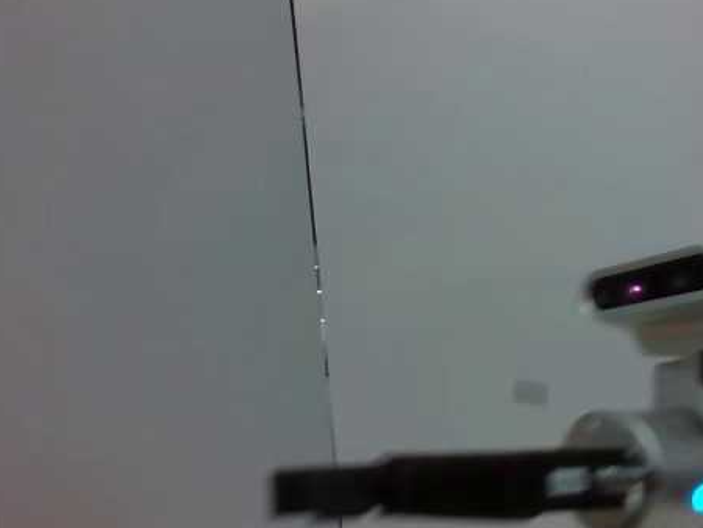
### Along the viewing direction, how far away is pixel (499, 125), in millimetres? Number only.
887

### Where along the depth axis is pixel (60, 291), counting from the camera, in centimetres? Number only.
63.6

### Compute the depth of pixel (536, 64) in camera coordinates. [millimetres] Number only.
881

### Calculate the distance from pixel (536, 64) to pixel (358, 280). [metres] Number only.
0.262

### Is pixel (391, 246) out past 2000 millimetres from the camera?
No.

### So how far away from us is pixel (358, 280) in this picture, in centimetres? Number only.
92.6

